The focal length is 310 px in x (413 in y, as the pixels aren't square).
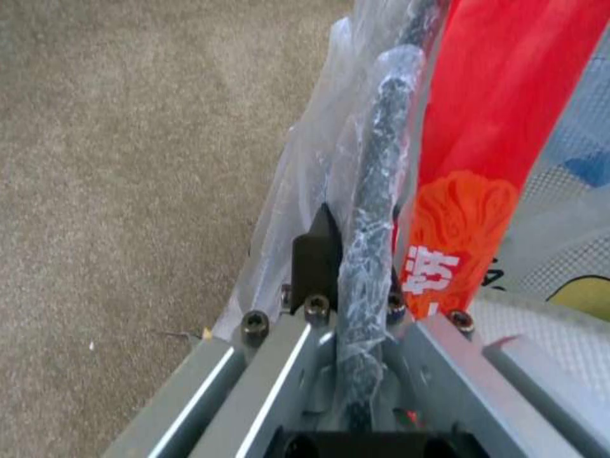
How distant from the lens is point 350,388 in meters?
0.09

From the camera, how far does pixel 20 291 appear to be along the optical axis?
305 mm

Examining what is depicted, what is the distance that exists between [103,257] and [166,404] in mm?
328

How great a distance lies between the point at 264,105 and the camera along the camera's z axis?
46.4 cm

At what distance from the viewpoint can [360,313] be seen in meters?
0.09

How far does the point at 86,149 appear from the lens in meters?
0.37

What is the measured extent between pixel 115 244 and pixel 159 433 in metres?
0.34

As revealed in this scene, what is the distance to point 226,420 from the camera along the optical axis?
0.07m

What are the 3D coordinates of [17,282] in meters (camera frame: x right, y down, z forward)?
(-0.287, 0.038, 0.307)

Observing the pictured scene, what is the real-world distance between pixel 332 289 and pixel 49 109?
42.5 cm

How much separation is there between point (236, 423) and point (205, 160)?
376 mm

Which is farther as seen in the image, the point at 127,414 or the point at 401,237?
the point at 127,414

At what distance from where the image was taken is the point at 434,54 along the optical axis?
93 millimetres

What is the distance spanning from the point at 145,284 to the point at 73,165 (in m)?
0.14

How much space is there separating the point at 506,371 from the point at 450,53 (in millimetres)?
67

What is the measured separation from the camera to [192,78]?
17.37 inches

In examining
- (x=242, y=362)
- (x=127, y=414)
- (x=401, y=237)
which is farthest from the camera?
(x=127, y=414)

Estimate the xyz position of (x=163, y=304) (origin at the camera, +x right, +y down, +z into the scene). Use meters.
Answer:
(-0.155, 0.060, 0.341)

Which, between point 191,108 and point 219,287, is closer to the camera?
point 219,287

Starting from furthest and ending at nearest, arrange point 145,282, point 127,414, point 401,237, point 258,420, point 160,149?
point 160,149 → point 145,282 → point 127,414 → point 401,237 → point 258,420

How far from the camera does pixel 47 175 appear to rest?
34.5 centimetres

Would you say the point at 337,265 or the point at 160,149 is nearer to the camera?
the point at 337,265

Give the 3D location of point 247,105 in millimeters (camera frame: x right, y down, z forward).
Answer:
(-82, -139, 455)
